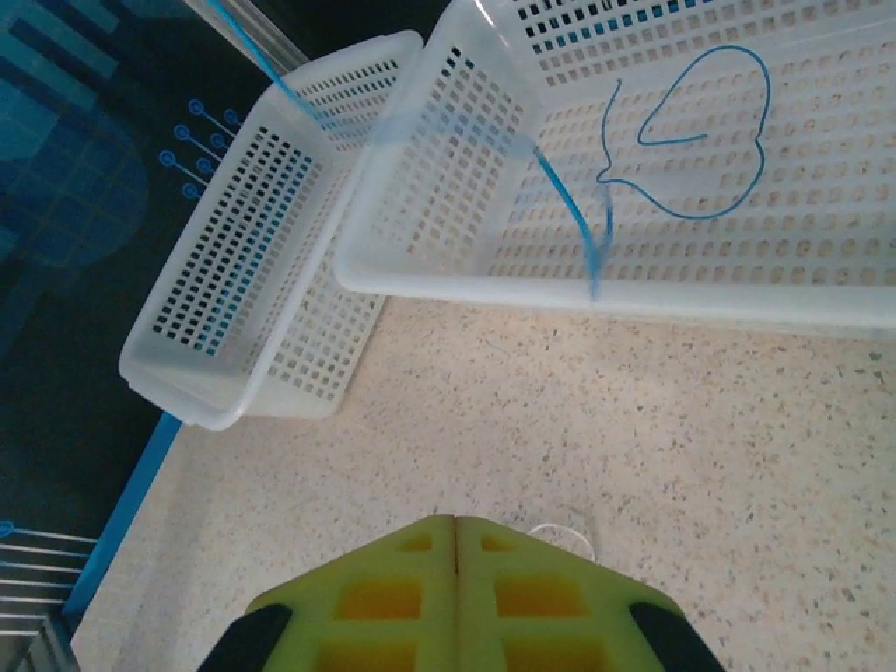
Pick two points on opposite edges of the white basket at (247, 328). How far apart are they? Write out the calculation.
True size ≈ 34.0 cm
Opposite edges: (205, 426), (402, 32)
Size in the image = sqrt((402 - 205)^2 + (426 - 32)^2) = 441 px
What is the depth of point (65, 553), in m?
0.631
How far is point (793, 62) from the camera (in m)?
0.327
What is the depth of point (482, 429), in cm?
36.6
